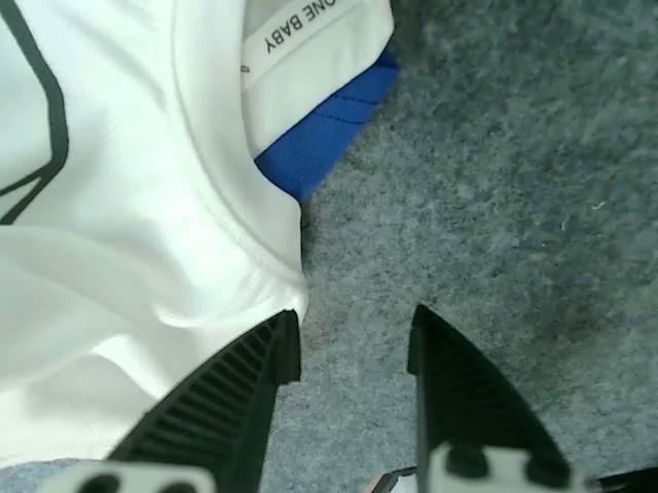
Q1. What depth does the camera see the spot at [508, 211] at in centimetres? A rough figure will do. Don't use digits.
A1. Seventeen centimetres.

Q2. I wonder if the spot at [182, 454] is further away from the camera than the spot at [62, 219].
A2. No.

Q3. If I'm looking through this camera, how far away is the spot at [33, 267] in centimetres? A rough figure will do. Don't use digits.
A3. Eleven centimetres.

